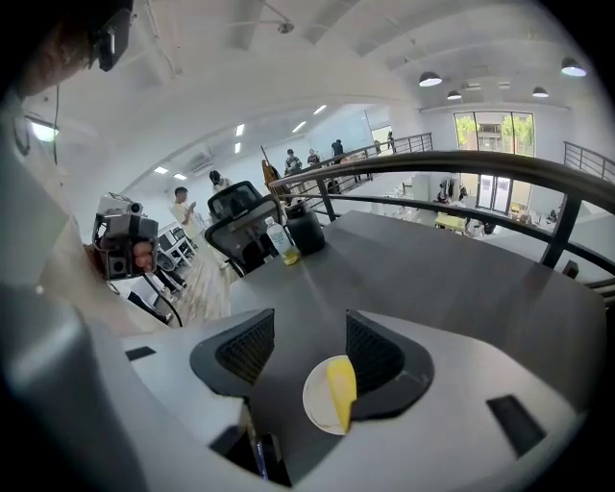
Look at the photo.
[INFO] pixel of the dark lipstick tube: not visible
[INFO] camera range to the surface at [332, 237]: 0.640 m
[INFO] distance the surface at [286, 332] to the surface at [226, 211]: 0.678 m
